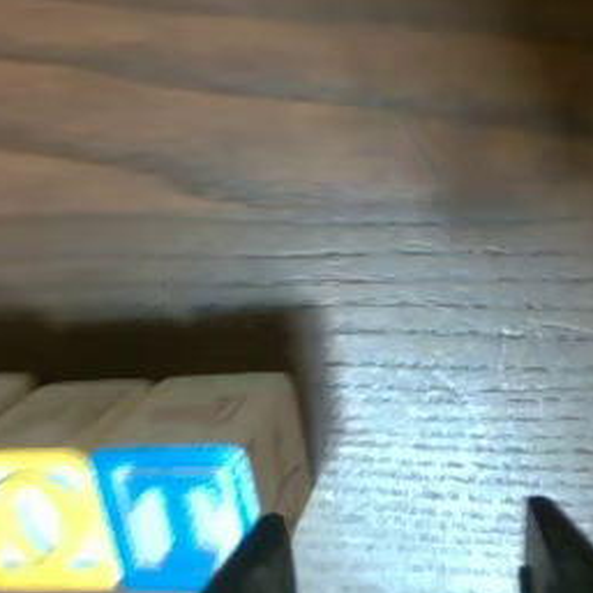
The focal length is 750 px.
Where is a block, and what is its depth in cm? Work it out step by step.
Location: (21, 483)
Edges: (46, 388), (46, 589)
Size in the image = 589 - 388 = 201 px
Actual size ≈ 4.0 cm
Distance = focal length × actual size / size in the image = 750 × 4.0 / 201 = 14.9 cm
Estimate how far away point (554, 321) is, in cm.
14.1
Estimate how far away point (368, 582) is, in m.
0.168
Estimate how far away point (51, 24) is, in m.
0.139
